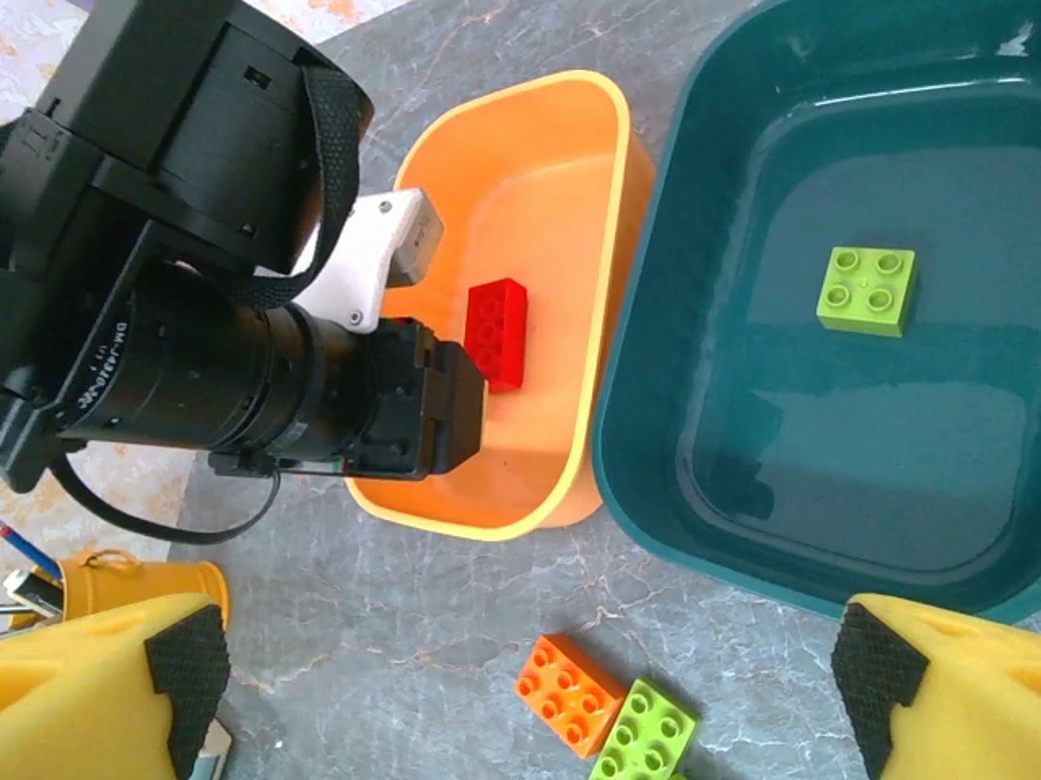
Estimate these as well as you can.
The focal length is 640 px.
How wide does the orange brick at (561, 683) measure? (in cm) About 4.7 centimeters, judging by the image.
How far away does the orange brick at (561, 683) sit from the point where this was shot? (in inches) Estimated at 11.8 inches.
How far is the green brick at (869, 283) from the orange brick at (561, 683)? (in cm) My estimate is 22.5 centimeters.
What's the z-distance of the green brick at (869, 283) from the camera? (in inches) 10.3 inches.
